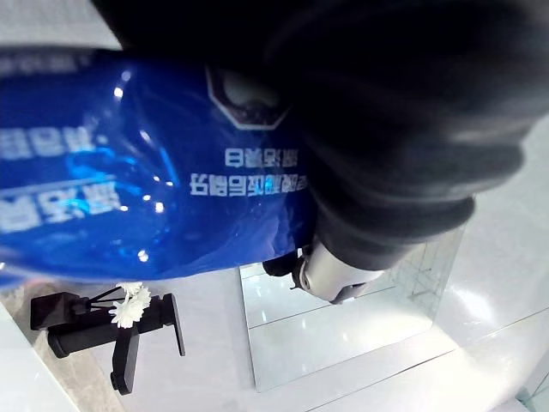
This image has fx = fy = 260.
Camera distance of the point at (371, 214)? A rough figure will do.

0.07 m.

depth from camera for the point at (391, 253)
A rough figure will do.

0.08 m.

How far from the point at (391, 253) is the point at (47, 257)? A rough figure will do.

0.09 m.

What's the distance from my viewpoint to the point at (397, 201)? A rough figure will do.

0.06 m.

What depth does the camera see the point at (361, 173) at? A rough figure will do.

0.06 m.

Tell me the distance from the viewpoint to the point at (47, 257). A rough figure will do.

0.06 m.

